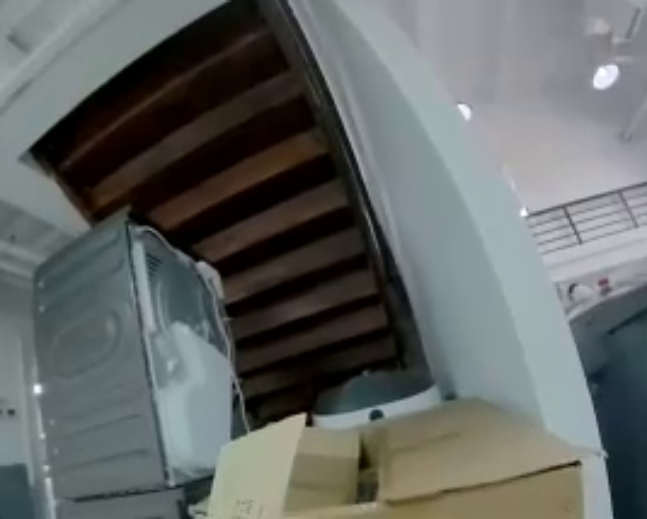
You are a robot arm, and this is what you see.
<question>How far away from the viewer does the spot at (265,389) sit?
A) 8.0 feet
B) 3.7 feet</question>
<answer>A)</answer>
<question>how much behind the spot at (122,49) is the spot at (241,333)
A) 3.1 feet
B) 5.7 feet</question>
<answer>A)</answer>
<question>the depth at the spot at (209,64)?
A) 4.8 feet
B) 0.9 feet
C) 2.8 feet
D) 1.6 feet</question>
<answer>A)</answer>
<question>closer one? the spot at (1,362) / the spot at (541,134)
A) the spot at (1,362)
B) the spot at (541,134)</question>
<answer>A)</answer>
<question>Estimate the camera's range to the spot at (42,505).
A) 5.1 feet
B) 1.4 feet
C) 3.3 feet
D) 2.1 feet</question>
<answer>A)</answer>
